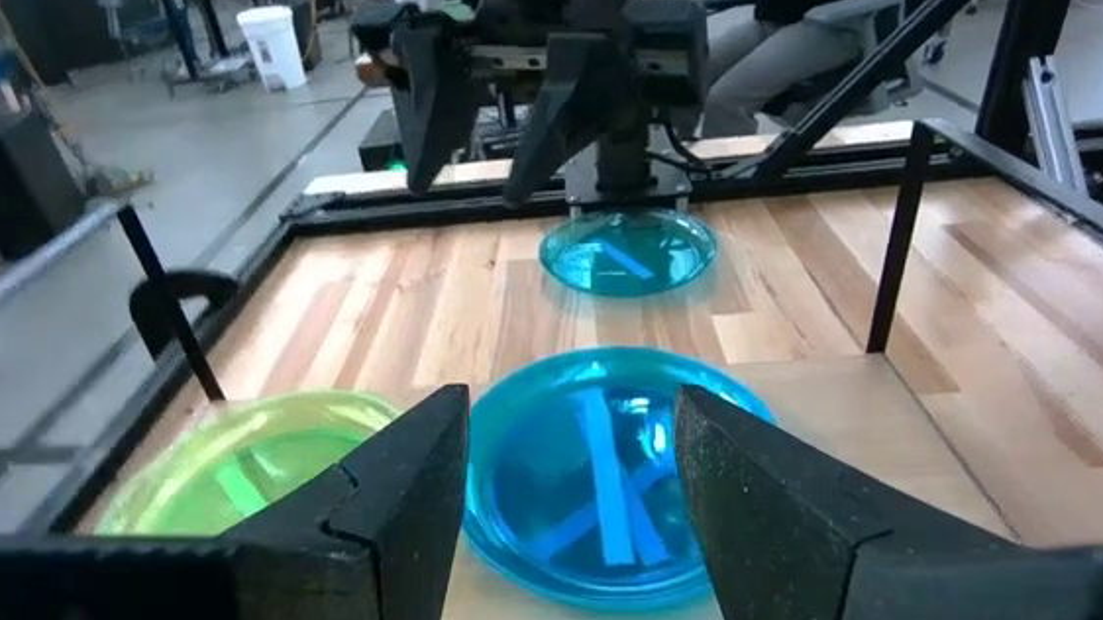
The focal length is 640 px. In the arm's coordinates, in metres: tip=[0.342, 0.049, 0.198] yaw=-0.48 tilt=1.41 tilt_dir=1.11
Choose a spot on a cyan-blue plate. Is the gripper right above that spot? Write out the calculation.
Cyan-blue plate: at (605, 475)
Spot straight below the gripper: below the picture
Offset right in the picture ≈ 0.007 m
Offset up in the picture ≈ 0.144 m
Picture right, in the arm's axes = (cos(yaw), sin(yaw)) = (cos(-0.48), sin(-0.48)) = (0.887, -0.462)
Picture up, in the arm's axes = (-sin(yaw), cos(yaw)) = (0.462, 0.887)
Move = offset right * picture right + offset up * picture up = 0.007 * (0.887, -0.462) + 0.144 * (0.462, 0.887) = (0.073, 0.124) m
Goal = tip + move = (0.342, 0.049) + (0.073, 0.124) = (0.415, 0.173) m
Distance to move = sqrt(0.073^2 + 0.124^2) = 0.144 m
Lined up (within 0.02 m)? 0.144 >= 0.02, so no
